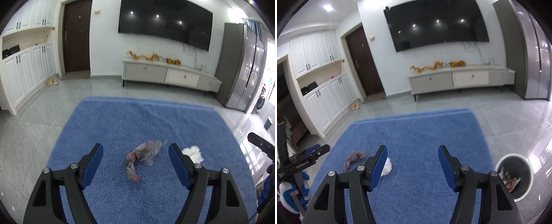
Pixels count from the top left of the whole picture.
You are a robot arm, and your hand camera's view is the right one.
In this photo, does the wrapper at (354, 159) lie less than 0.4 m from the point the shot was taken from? Yes.
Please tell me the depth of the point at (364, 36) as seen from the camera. 1.76 m.
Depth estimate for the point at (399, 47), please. 1.36 m.
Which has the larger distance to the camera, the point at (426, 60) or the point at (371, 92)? The point at (371, 92).
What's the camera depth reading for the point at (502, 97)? 1.14 m.
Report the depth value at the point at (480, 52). 1.19 m.
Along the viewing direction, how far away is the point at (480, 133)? 0.26 m.
